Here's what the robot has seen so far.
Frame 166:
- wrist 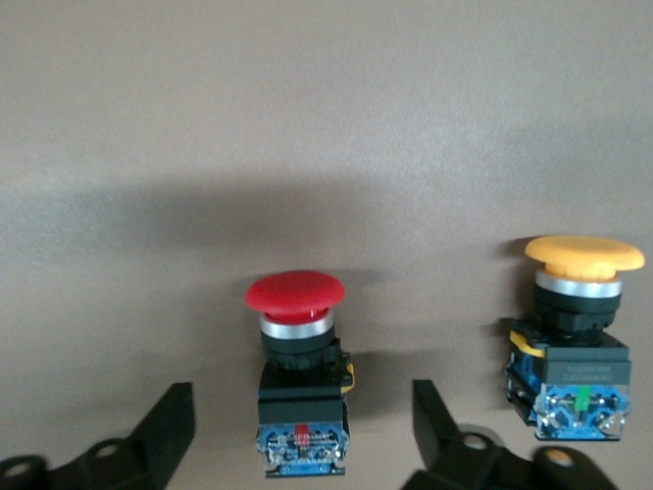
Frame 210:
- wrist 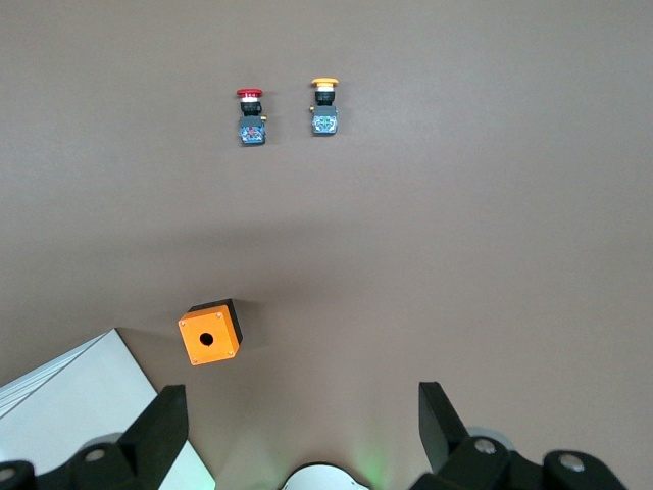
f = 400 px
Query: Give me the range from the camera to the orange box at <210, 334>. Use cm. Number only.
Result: 61.5
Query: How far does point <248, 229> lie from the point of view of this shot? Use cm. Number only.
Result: 63.9
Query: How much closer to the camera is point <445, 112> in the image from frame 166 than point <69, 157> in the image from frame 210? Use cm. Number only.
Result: 45.3
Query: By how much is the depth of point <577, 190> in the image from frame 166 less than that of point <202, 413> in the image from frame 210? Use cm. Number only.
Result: 54.6
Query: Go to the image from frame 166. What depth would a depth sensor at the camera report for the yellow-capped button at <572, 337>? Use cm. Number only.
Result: 14.8
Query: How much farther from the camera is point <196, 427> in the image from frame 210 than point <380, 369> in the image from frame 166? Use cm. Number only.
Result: 54.0
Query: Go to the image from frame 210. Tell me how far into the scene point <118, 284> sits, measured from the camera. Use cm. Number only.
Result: 65.9
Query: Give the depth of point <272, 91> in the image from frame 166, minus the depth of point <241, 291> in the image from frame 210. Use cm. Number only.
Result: -50.2
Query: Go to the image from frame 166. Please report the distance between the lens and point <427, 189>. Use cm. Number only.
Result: 16.6
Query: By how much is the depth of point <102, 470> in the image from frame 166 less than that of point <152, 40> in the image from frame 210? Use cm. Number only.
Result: 48.0
